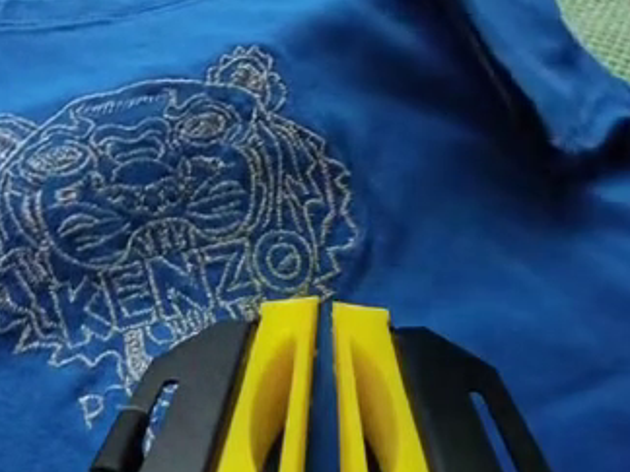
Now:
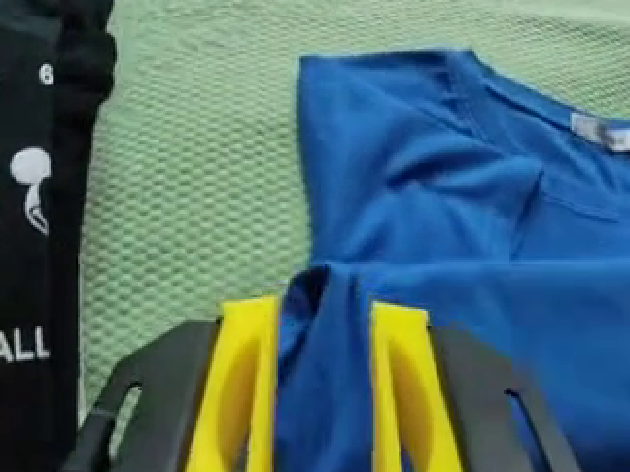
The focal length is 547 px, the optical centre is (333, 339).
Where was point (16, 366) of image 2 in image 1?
out of view
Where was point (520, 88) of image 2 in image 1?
out of view
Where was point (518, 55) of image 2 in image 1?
out of view
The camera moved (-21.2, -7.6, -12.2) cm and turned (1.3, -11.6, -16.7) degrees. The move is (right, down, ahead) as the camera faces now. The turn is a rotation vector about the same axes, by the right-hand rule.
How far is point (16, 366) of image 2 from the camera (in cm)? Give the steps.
Match in image 1: out of view, so can't triangulate
Depth ≈ 21.6 cm
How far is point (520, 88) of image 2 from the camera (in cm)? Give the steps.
Match in image 1: out of view, so can't triangulate
Depth ≈ 37.4 cm
